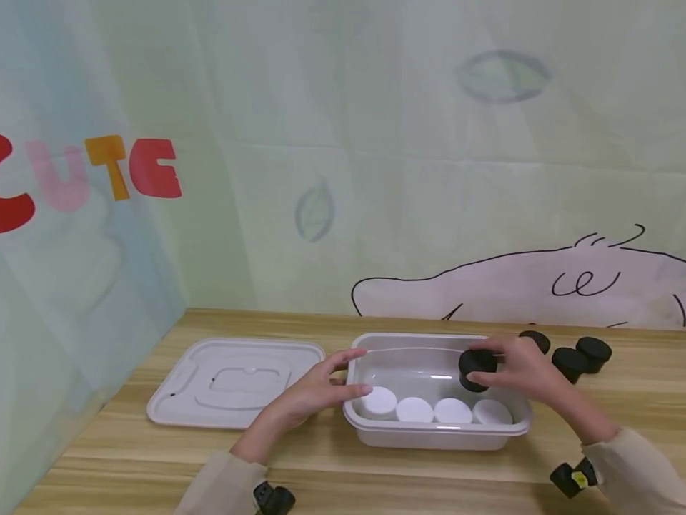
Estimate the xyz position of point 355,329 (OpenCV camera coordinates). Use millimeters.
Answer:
(24, 146, 639)

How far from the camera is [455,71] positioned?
0.43 meters

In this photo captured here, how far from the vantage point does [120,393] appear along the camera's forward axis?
51.9 centimetres

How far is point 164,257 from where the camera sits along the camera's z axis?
60.9 centimetres

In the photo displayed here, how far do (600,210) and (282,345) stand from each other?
1.829ft

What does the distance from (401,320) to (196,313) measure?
0.39 m

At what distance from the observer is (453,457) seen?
0.41 m

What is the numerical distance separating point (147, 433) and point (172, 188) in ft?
1.24

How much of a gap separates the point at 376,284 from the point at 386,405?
0.25 metres

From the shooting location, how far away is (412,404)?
17.37 inches

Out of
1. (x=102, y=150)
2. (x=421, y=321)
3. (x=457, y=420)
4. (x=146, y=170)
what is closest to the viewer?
(x=457, y=420)

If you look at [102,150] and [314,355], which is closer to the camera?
[102,150]

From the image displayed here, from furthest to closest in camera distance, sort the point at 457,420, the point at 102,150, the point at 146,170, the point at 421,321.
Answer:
the point at 421,321 → the point at 146,170 → the point at 102,150 → the point at 457,420

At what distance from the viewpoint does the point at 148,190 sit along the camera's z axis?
0.56 metres

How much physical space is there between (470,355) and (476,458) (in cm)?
13.2

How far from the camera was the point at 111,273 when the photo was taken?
50.5 centimetres

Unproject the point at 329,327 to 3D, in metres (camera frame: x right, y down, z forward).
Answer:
(-0.024, 0.140, 0.640)

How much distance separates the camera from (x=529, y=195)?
1.665ft

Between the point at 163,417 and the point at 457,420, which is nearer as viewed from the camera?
the point at 457,420

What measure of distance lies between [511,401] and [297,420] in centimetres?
26.8

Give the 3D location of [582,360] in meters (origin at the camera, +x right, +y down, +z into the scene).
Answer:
(0.368, 0.175, 0.506)

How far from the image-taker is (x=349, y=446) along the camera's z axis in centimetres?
43.8

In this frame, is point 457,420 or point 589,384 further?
point 589,384
